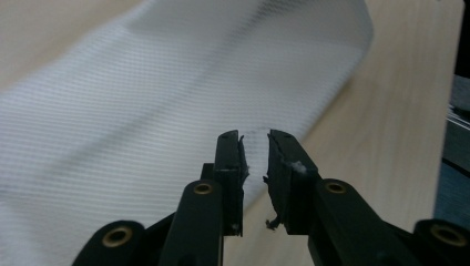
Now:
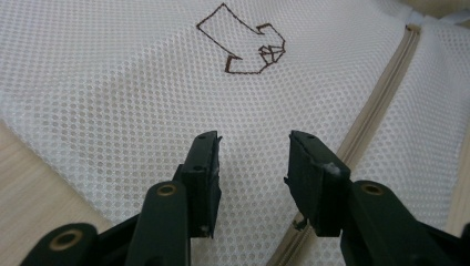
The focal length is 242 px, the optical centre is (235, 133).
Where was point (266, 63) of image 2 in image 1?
moved
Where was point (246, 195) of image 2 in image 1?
out of view
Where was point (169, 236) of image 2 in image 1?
on the gripper
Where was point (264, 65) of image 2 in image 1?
moved
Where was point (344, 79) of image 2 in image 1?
hidden
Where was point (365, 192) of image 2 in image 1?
on the gripper
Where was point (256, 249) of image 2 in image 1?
out of view
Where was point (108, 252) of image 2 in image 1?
on the gripper
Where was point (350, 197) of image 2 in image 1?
on the gripper
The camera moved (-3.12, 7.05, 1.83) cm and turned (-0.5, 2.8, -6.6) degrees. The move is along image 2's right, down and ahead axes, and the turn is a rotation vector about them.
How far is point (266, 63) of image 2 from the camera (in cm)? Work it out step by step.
Same point in image 1: it moved, so can't triangulate
Estimated depth ≈ 17.7 cm
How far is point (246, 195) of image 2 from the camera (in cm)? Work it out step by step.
Same point in image 1: out of view, so can't triangulate
Estimated depth ≈ 10.9 cm
